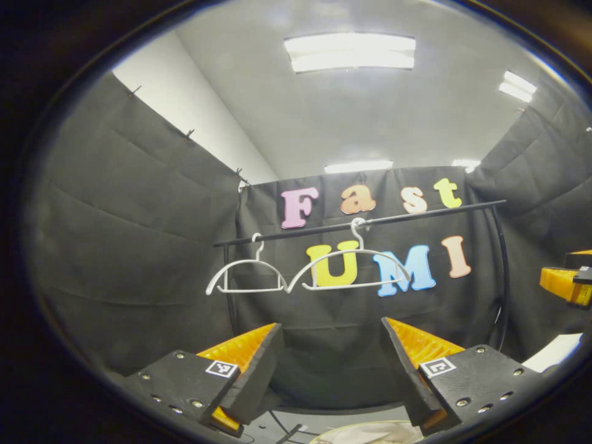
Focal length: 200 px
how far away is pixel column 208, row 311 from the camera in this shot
3.1 feet
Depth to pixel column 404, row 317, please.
2.8 feet
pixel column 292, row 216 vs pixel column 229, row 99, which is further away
pixel column 229, row 99
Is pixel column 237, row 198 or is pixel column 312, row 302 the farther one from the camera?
pixel column 237, row 198
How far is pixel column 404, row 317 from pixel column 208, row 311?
3.6 feet
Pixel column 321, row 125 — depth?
8.3 feet
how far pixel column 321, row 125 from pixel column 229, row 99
4.8 feet
